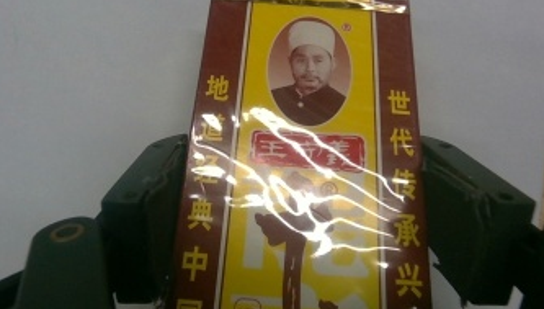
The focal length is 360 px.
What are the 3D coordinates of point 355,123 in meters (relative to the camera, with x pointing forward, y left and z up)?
(0.081, -0.019, 0.007)

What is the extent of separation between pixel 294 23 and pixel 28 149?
0.305 feet

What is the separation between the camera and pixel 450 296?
0.324 ft

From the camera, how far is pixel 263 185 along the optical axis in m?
0.075

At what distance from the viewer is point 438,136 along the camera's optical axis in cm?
12.2

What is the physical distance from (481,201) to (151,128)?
0.094 meters

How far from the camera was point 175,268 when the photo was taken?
70mm

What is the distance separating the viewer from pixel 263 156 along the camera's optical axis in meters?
0.077

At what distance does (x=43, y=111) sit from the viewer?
4.56 inches

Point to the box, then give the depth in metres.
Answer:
(304, 180), 0.076 metres

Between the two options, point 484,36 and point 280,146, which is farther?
point 484,36

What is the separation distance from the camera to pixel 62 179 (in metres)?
0.110

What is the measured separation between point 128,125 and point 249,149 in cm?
5.7

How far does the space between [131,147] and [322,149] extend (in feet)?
0.217

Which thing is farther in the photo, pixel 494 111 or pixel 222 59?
pixel 494 111

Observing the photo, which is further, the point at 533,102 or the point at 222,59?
the point at 533,102

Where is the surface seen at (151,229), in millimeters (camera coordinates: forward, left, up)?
(65, 22, -14)

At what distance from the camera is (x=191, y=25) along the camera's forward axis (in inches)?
5.01
